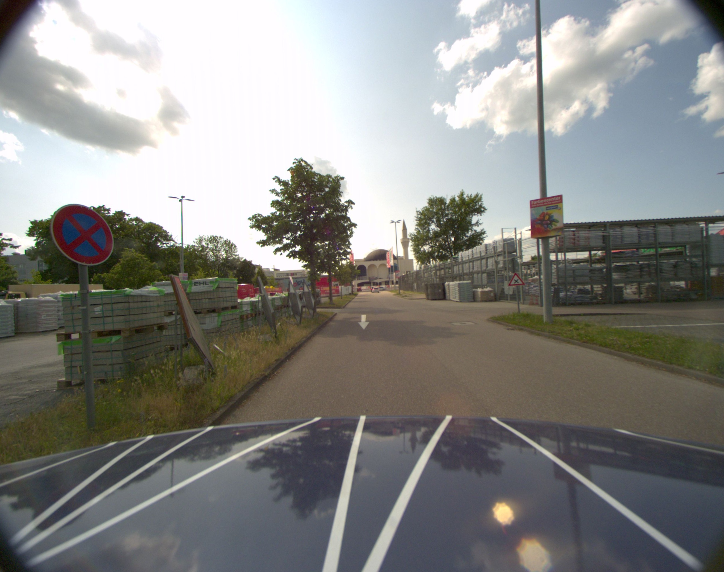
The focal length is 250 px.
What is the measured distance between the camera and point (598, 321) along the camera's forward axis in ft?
30.7

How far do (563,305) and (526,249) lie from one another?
374cm

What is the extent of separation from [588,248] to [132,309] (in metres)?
19.7

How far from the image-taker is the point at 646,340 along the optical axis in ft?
18.7

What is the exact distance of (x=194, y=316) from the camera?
6.69 meters

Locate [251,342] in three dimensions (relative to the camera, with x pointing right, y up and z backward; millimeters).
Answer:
(-2842, -1375, -6478)

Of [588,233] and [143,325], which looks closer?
[143,325]

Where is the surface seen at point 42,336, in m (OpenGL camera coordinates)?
(-15.93, -2.39, -12.62)

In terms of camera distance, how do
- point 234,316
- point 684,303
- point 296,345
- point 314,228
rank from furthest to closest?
point 684,303 → point 314,228 → point 234,316 → point 296,345

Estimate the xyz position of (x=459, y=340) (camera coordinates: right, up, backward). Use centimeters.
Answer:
(285, -152, -753)

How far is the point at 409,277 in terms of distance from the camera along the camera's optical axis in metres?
58.2

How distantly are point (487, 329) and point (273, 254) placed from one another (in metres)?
11.0

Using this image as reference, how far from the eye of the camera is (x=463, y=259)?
2575 centimetres

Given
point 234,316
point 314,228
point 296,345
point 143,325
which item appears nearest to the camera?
point 143,325

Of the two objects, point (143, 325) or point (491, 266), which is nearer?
point (143, 325)

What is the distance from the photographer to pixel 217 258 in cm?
6979

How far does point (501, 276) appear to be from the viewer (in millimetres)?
21270

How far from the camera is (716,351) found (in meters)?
4.80

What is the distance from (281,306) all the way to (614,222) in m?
18.9

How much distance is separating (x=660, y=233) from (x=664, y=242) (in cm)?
56

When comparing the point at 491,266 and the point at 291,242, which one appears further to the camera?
the point at 491,266

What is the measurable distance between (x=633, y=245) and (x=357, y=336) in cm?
1704

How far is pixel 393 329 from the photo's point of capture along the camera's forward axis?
983 cm
